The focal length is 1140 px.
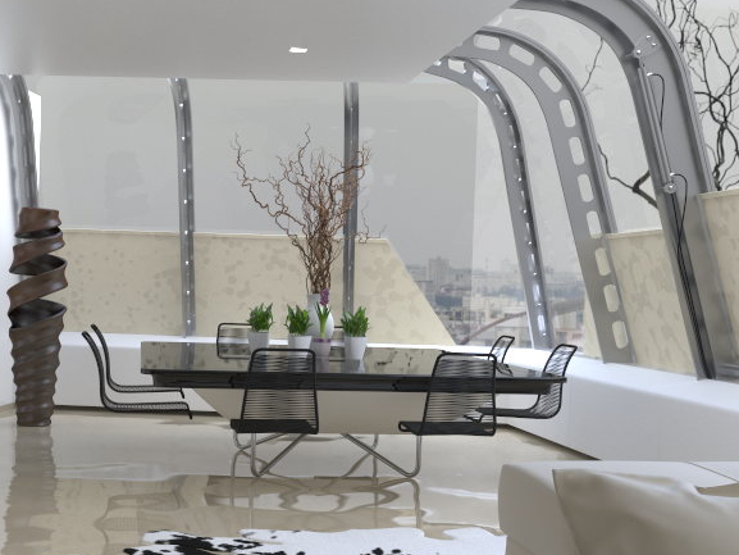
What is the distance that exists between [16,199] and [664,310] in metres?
6.03

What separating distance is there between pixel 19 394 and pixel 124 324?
1.83 m

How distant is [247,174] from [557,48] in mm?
3367

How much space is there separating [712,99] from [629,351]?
8.45 feet

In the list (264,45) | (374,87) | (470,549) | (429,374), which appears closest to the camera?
(470,549)

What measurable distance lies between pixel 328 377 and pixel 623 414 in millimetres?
2565

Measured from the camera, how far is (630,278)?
867 cm

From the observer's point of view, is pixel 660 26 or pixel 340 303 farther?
pixel 340 303

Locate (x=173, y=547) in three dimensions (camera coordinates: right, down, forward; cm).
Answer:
(-91, 125, 520)

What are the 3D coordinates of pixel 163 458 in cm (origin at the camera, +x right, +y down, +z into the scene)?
(-146, 127, 795)

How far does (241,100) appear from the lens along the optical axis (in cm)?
1043

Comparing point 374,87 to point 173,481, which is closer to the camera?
point 173,481

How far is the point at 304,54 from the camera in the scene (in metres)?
8.19

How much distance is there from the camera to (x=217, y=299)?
11.0 meters

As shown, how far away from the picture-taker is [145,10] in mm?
7030

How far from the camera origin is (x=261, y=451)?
27.7 ft

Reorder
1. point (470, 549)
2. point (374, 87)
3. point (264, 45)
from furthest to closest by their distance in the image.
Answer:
1. point (374, 87)
2. point (264, 45)
3. point (470, 549)

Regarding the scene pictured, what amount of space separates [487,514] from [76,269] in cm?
595

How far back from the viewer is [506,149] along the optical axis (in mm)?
10285

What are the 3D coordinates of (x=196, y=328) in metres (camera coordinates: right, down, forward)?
(-1.69, 0.50, 11.05)

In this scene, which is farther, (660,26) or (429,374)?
(660,26)

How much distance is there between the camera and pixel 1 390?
409 inches

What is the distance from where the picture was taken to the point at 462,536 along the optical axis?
5685 millimetres
